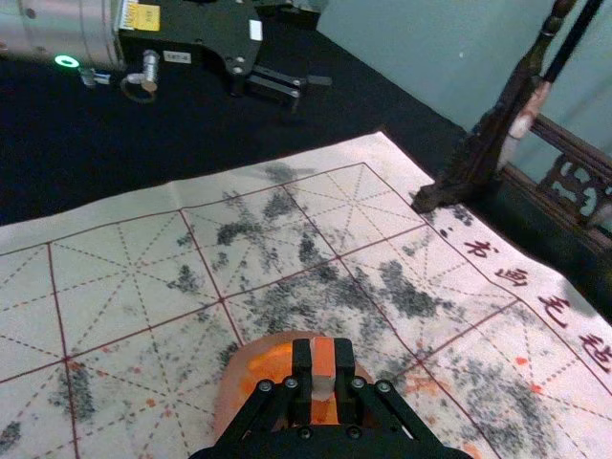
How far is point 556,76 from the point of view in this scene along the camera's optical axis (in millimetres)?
250

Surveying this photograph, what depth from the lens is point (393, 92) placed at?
52.1cm

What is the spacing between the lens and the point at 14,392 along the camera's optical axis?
0.681 ft

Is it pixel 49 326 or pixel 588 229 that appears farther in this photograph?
pixel 588 229

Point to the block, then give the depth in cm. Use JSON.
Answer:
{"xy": [323, 367], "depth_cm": 14.4}

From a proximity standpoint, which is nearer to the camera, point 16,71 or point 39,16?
point 39,16

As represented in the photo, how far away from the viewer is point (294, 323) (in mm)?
257

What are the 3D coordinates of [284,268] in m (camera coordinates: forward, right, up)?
(0.290, -0.015, -0.030)

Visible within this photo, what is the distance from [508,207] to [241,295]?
27.1cm

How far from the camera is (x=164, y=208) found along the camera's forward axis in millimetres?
317

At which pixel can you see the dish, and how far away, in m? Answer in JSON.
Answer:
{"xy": [232, 392], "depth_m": 0.207}

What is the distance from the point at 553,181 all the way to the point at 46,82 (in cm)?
52.3

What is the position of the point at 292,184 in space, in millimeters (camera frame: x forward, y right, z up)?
(362, -11, 44)

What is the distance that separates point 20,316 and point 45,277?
31 mm

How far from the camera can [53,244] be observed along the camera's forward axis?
0.28 meters

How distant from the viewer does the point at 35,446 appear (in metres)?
0.19

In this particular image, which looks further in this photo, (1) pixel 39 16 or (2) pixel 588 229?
(2) pixel 588 229

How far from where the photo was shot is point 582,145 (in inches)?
10.05

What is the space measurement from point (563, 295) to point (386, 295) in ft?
0.45
